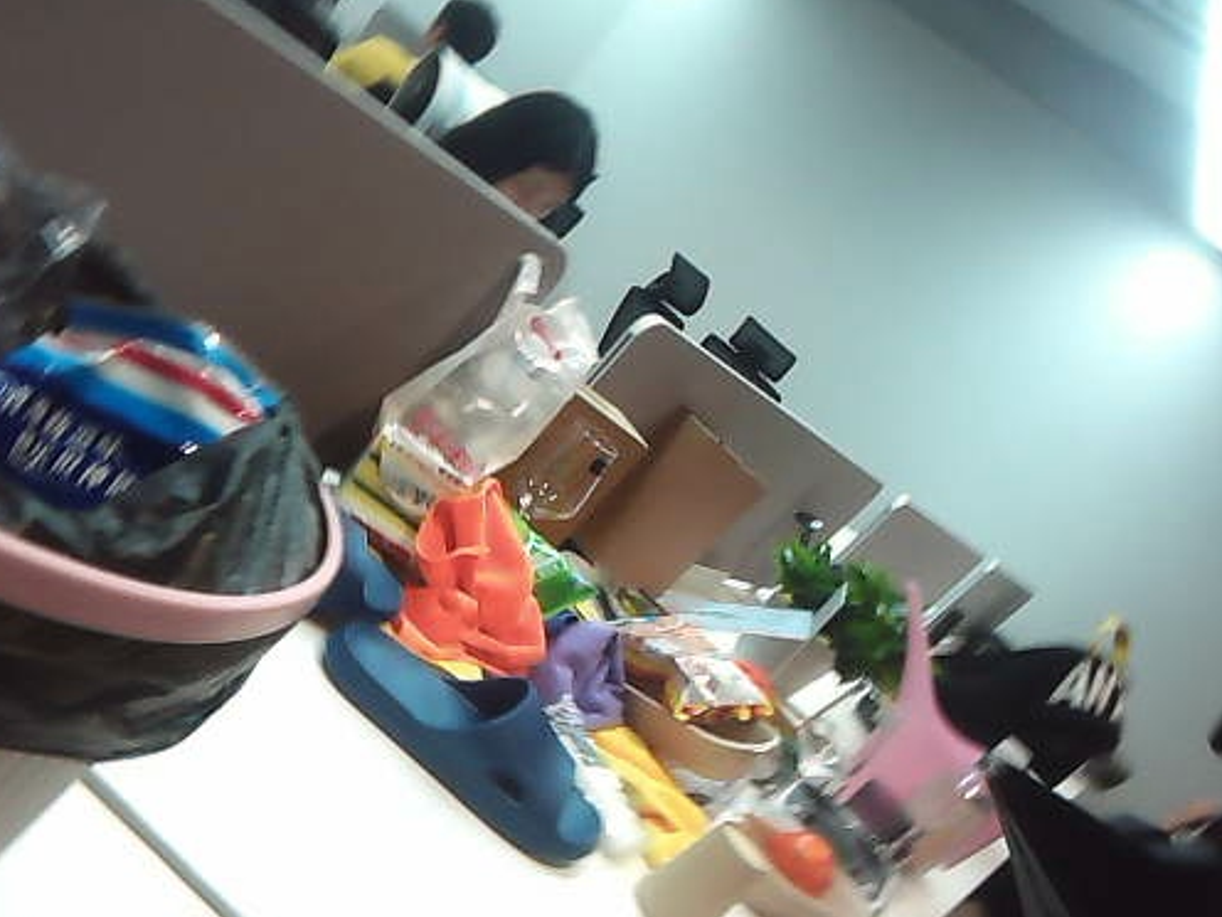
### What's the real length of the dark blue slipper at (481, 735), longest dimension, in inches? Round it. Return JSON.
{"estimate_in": 10}

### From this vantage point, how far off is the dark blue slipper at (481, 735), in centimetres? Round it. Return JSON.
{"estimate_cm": 87}

